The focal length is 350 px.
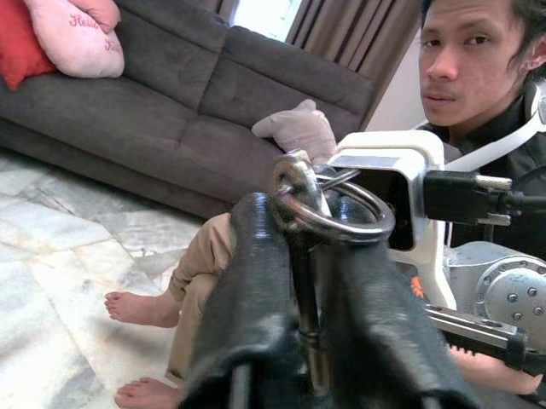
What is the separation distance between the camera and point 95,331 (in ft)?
3.256

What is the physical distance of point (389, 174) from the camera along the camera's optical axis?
13.6 cm

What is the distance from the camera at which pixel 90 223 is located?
1.360 meters

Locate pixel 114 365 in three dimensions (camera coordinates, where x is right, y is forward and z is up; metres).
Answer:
(-0.437, 0.936, -0.447)

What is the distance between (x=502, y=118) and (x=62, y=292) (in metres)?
1.203

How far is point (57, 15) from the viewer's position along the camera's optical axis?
4.277 feet

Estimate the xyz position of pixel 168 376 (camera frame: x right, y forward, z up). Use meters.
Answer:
(-0.251, 0.808, -0.412)

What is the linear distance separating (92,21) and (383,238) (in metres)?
1.772

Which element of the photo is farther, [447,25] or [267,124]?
[267,124]

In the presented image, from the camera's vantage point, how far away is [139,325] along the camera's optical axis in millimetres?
1064

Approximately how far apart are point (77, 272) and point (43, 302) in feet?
0.491

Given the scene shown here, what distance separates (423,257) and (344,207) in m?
0.118

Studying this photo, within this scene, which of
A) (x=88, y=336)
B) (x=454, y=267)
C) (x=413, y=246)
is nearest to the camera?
(x=413, y=246)

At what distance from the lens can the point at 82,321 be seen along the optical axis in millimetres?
1003

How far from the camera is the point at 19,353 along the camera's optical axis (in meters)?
0.872

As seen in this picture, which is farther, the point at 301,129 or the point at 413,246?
the point at 301,129

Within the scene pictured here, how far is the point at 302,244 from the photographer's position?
7.9 cm
